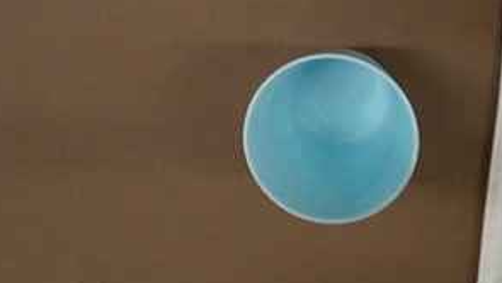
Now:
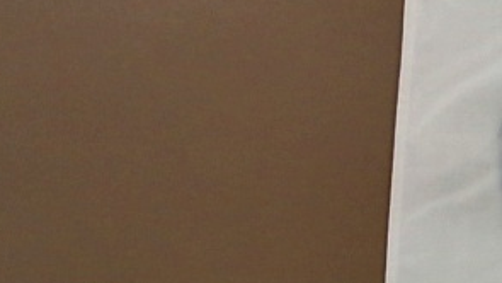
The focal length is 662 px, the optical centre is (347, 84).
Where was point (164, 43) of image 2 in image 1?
[93, 84]
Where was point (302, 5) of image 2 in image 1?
[325, 21]
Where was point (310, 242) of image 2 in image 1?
out of view
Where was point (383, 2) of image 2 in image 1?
[467, 16]
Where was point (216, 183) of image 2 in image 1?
out of view
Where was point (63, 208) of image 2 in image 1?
out of view
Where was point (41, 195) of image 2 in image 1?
out of view
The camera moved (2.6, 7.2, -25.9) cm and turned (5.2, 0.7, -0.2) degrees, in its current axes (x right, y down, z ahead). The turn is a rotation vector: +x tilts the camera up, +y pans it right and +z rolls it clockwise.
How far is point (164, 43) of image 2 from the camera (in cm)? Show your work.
Match in image 1: (93, 84)
Lens distortion: small
Without the rotation = (93, 84) rotated by (-5.2, -0.7, 0.2) degrees = (83, 143)
Shift in y = 143 - 43 = 100 px
Pixels from centre = 143 - 84 = 59 px
Depth = (focal length · move down - pixels from centre · move ahead) / shift = (662 · 7.2 - 59 · (-25.9)) / 100 = (4766.4 - (-1528.1)) / 100 = 6294.5 / 100 = 62.9 cm
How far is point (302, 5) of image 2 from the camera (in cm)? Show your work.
Match in image 1: (325, 21)
Lens distortion: small
Without the rotation = (325, 21) rotated by (-5.2, -0.7, 0.2) degrees = (317, 81)
Shift in y = 81 - 5 = 76 px
Pixels from centre = 81 - 84 = -3 px
Depth = (focal length · move down - pixels from centre · move ahead) / shift = (662 · 7.2 - (-3) · (-25.9)) / 76 = (4766.4 - 77.7) / 76 = 4688.7 / 76 = 61.7 cm
